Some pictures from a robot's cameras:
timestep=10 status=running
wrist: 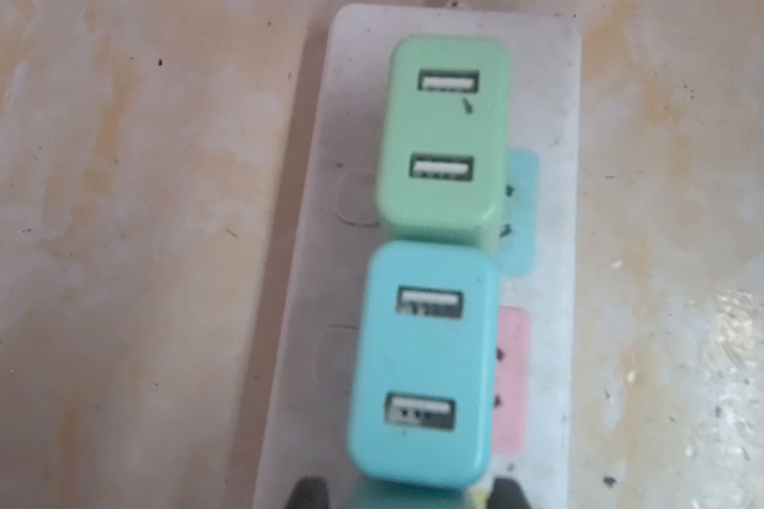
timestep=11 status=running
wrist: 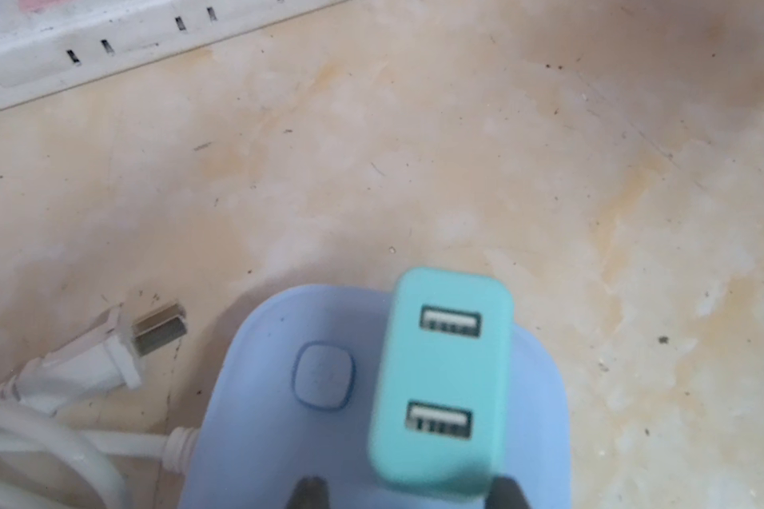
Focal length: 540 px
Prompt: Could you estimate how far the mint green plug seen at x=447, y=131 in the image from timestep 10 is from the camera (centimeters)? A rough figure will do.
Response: About 11cm

